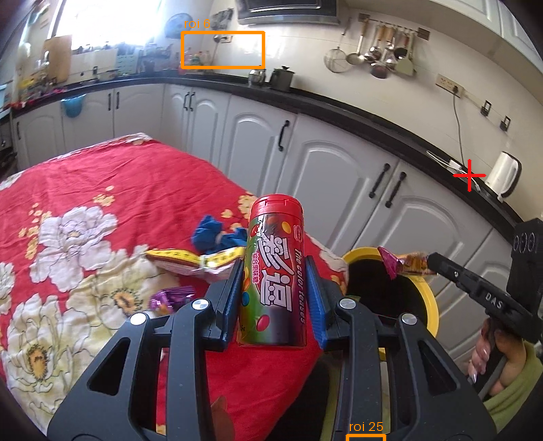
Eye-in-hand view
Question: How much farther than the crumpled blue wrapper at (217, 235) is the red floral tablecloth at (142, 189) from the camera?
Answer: 66 millimeters.

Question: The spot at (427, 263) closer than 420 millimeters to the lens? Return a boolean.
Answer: True

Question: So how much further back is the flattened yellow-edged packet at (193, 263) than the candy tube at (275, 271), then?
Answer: 111 millimeters.

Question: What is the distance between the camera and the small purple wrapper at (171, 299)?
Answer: 175 millimeters.

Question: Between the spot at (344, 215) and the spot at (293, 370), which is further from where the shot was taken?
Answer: The spot at (344, 215).

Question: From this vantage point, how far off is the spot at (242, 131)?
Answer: 906 millimeters.

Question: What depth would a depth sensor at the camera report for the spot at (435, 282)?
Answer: 539 millimeters.

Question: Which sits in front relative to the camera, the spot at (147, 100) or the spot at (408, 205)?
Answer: The spot at (408, 205).

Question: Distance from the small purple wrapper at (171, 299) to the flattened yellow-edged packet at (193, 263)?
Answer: 48 millimeters.

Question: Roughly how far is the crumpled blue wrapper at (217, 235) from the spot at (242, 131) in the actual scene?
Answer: 768 millimeters.

